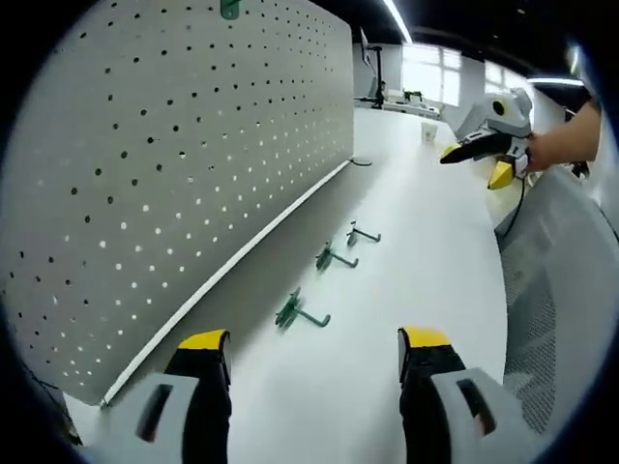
Input: What's the depth to pixel 403,120, in mm? A rough figure will do. Format: JSON
Output: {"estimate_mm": 1137}
Input: What's the depth to the white perforated mounting plate seen at 183,164, in mm? A rough figure will do. Format: JSON
Output: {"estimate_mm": 151}
Input: What's the depth to pixel 227,162, in mm? A rough figure will do. Format: JSON
Output: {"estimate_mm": 195}
Input: What's the depth to pixel 239,108, in mm? A rough figure will do. Format: JSON
Output: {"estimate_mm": 180}
Input: What's the depth to pixel 317,142, in mm? A rough figure will do. Format: JSON
Output: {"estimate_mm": 339}
Input: What's the depth to pixel 181,189, in mm? A rough figure will do. Format: JSON
Output: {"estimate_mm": 158}
